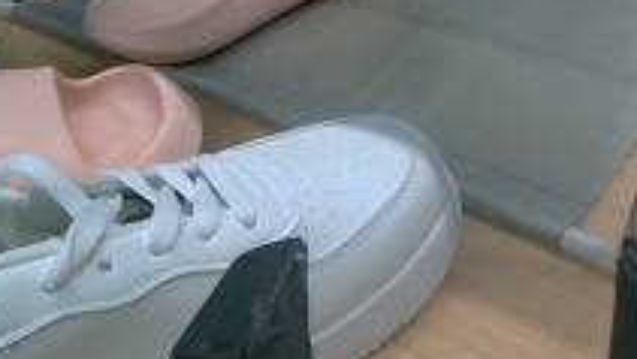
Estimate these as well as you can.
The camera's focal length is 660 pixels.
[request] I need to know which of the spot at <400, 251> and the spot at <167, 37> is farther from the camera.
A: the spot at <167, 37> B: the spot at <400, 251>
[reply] A: the spot at <167, 37>
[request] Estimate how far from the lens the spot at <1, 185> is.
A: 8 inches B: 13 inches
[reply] A: 8 inches
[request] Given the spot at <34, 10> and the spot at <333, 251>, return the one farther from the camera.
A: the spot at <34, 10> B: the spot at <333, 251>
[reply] A: the spot at <34, 10>
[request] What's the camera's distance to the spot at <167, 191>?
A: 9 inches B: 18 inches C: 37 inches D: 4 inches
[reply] A: 9 inches
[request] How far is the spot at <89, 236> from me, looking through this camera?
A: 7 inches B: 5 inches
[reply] A: 7 inches
